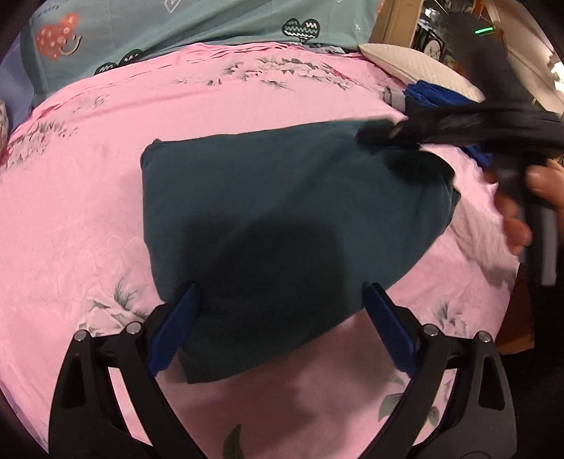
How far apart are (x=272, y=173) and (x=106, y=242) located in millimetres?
141

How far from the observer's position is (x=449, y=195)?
14.5 centimetres

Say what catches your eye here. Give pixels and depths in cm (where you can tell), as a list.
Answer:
- pink floral sheet [88, 219]
- dark teal pants [282, 197]: 13.1 cm
- white pillow [416, 67]: 46.4 cm

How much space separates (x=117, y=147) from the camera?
0.630 ft

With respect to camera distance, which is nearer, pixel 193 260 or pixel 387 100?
pixel 193 260

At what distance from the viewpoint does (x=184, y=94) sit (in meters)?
0.267

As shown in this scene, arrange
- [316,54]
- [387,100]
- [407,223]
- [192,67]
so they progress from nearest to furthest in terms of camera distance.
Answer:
1. [407,223]
2. [192,67]
3. [387,100]
4. [316,54]

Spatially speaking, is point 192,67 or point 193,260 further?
point 192,67

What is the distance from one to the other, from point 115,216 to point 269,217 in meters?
0.134

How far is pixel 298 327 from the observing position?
0.106 m

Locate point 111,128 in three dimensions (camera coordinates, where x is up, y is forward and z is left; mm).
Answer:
(134, 211, 238)

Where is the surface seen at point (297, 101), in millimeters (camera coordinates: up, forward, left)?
(186, 290, -24)

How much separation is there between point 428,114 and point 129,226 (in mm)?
222

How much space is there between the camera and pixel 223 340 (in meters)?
0.099

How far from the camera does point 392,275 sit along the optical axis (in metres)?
0.129

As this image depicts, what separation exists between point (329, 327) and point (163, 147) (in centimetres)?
17.9

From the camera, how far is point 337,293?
0.114 metres

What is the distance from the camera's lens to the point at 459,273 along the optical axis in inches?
5.70
